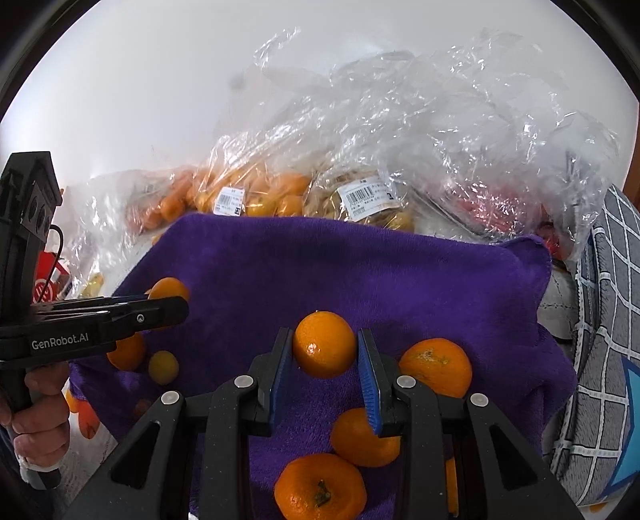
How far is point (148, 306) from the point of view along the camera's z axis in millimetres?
122

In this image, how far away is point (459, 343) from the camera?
0.137 metres

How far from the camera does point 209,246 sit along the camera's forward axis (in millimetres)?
227

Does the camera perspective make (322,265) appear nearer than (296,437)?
No

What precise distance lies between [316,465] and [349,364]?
0.167 ft

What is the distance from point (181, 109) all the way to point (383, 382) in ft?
1.435

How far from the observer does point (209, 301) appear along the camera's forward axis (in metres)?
0.193

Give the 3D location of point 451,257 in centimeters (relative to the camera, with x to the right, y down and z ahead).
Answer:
(9.1, -1.0, 16.0)

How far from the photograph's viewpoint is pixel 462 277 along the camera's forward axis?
0.157 m

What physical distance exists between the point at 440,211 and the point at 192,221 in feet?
0.793

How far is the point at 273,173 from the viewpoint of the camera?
0.260 metres

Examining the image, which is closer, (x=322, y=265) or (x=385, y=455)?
(x=385, y=455)

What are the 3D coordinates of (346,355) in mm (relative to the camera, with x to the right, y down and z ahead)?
(10, 38, 107)

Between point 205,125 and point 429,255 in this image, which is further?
point 205,125

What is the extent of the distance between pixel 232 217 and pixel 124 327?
0.469 ft

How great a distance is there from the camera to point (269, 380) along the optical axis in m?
0.079

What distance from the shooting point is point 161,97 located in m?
0.263
